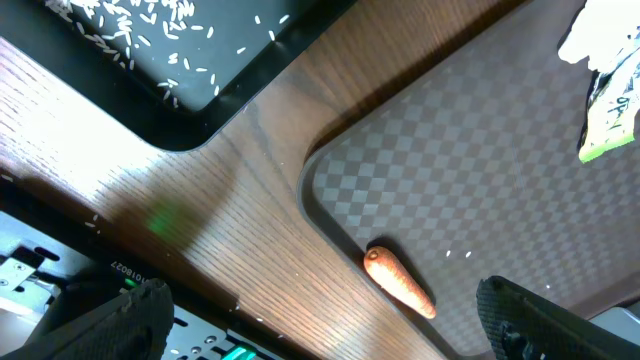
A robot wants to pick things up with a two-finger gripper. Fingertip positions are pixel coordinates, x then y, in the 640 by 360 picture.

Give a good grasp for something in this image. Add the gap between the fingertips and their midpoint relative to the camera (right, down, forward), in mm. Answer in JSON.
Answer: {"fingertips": [[384, 292], [421, 269]], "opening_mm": 44, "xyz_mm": [81, 101, 326]}

